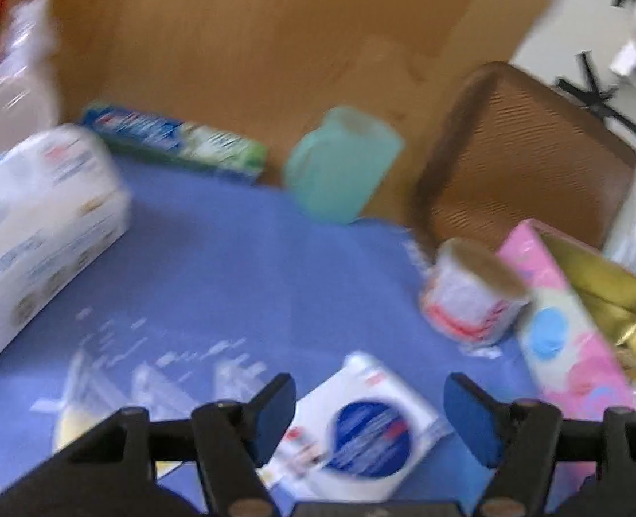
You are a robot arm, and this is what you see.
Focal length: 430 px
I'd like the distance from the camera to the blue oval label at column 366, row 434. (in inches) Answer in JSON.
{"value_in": 8.0}
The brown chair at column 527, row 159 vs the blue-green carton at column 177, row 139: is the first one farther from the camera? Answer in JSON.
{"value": true}
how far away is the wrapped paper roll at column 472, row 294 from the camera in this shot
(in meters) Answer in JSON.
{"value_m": 0.306}
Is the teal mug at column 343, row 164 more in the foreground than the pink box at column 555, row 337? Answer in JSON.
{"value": false}
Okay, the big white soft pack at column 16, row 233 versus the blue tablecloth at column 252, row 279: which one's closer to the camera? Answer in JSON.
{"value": "big white soft pack"}
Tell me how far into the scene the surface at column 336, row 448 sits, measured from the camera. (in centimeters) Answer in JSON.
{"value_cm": 19.3}
